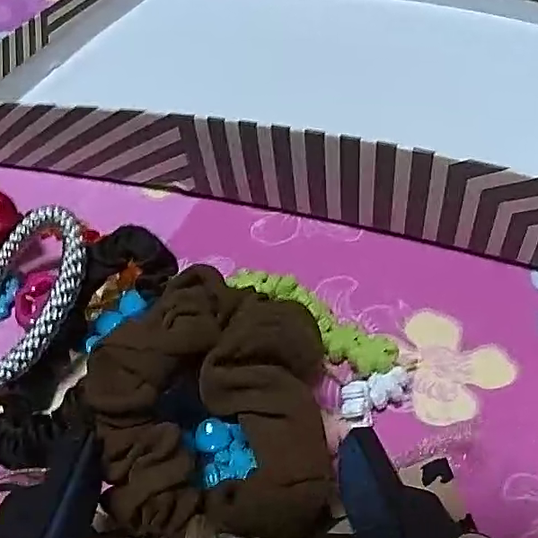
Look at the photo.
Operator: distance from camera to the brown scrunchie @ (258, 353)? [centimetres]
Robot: 11.5 cm.
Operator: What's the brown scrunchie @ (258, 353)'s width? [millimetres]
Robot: Approximately 47 mm.
